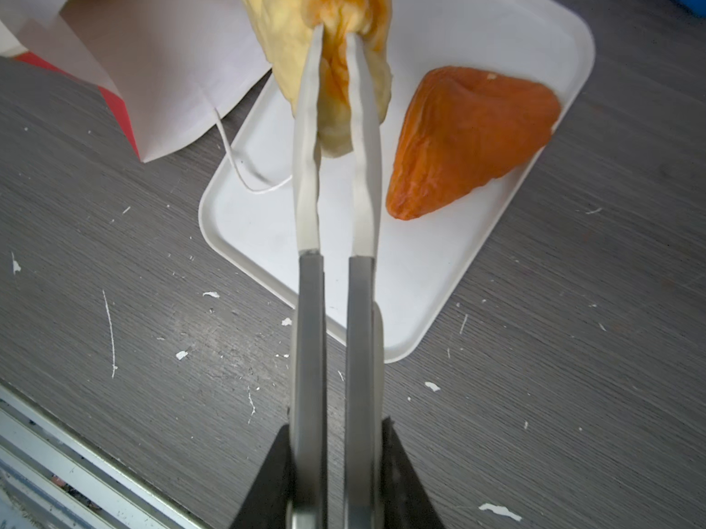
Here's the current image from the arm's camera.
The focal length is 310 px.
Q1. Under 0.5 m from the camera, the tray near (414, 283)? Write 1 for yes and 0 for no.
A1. 1

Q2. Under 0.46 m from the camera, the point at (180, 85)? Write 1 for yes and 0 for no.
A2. 1

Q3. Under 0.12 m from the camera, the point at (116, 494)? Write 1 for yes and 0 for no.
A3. 0

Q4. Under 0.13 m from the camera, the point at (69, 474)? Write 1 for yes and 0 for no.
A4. 0

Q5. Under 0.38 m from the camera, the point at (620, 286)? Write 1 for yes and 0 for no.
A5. 1

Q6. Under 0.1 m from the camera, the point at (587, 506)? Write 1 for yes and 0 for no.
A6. 0

